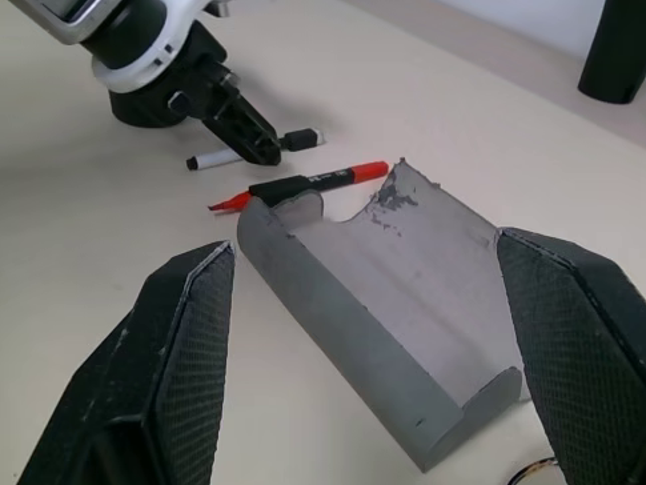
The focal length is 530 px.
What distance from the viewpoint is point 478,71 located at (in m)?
0.611

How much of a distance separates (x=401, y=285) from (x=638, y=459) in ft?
0.774

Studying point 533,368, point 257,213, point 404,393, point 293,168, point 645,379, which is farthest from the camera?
point 293,168

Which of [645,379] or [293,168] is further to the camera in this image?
[293,168]

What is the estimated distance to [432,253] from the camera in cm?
31.4

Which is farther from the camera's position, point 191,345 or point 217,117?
point 217,117

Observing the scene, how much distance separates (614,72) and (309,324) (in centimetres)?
50.8

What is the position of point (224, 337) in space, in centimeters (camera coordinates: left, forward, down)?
(1.7, 9.1, 1.6)

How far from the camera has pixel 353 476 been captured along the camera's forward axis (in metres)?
0.209

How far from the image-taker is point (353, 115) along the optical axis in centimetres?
46.7

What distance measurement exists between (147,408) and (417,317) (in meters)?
0.233

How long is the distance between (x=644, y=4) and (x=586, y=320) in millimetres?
590

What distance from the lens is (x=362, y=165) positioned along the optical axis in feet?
1.260

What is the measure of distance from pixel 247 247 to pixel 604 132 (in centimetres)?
40.8

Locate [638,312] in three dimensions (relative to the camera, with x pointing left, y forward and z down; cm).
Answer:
(-4.1, 6.9, 0.9)

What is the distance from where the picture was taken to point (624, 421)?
0.212 feet

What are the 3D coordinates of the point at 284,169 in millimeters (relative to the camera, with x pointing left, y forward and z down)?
(27, 378, -52)

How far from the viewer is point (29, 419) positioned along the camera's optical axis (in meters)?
0.207

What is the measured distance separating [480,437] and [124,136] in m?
0.309

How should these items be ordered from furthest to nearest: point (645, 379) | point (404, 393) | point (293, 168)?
point (293, 168)
point (404, 393)
point (645, 379)

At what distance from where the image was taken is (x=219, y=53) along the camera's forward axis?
0.314 metres

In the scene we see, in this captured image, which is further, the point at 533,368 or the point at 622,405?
the point at 533,368

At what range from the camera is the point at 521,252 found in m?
0.093
